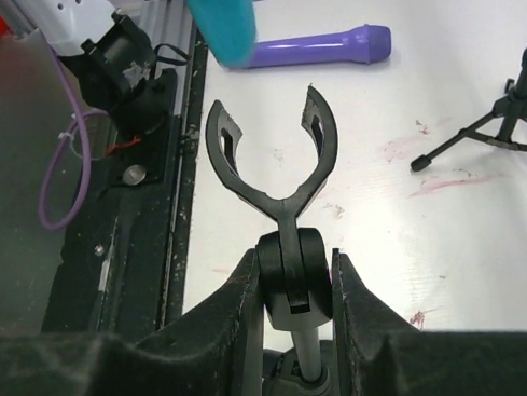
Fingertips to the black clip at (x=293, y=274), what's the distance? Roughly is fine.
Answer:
2 centimetres
